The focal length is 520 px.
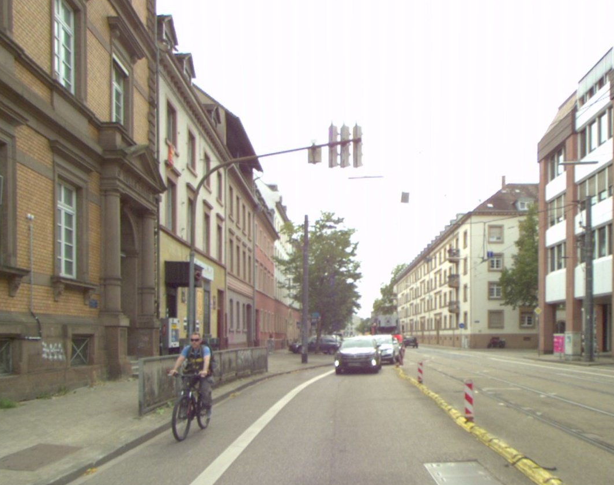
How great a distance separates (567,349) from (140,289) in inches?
963

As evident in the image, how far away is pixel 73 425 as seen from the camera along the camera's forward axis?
8.72 m

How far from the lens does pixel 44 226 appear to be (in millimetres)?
11810

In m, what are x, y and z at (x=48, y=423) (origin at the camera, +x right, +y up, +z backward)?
(-4.38, -3.11, -8.79)

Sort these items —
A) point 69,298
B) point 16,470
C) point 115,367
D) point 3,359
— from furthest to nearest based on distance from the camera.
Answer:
point 115,367, point 69,298, point 3,359, point 16,470

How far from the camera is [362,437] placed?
818cm

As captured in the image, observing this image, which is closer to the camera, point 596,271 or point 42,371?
point 42,371

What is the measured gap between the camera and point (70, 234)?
43.9 feet

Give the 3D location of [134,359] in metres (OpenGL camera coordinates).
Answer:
(-5.29, -3.71, -16.22)

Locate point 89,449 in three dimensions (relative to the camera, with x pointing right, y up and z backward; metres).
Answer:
(-3.08, -2.97, -7.25)

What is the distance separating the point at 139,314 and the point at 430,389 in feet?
30.6

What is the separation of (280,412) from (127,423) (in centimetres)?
347

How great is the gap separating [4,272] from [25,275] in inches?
25.4

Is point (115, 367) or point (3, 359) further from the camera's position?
point (115, 367)

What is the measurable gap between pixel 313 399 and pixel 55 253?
7037 millimetres

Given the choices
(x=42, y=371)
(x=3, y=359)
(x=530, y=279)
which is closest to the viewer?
(x=3, y=359)

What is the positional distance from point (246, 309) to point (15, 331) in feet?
86.8

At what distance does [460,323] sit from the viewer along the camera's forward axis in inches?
2196

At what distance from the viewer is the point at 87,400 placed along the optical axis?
11.2m

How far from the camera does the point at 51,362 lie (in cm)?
1115

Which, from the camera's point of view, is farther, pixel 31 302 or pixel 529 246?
pixel 529 246

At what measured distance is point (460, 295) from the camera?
2492 inches

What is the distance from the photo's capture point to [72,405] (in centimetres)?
1052
